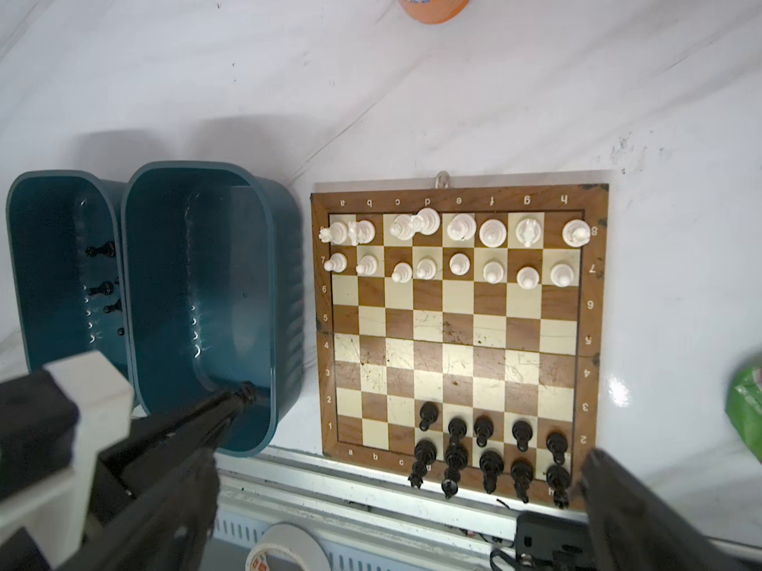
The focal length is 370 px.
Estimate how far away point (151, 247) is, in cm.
36.4
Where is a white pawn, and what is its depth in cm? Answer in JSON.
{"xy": [337, 263], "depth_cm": 32.8}
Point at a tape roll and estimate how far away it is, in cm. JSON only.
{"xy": [285, 540], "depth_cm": 39.4}
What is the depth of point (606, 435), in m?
0.30
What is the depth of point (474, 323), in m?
0.30
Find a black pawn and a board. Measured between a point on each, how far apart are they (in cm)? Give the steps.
Black pawn: at (522, 429), depth ≈ 29.4 cm
Board: at (467, 343), depth ≈ 30.7 cm
Difference in the image plane ≈ 7.4 cm
Depth difference = 30.7 - 29.4 = 1.3 cm
Total distance = √(difference in the image plane² + depth difference²) = √(7.4² + 1.3²) = 7.5 cm
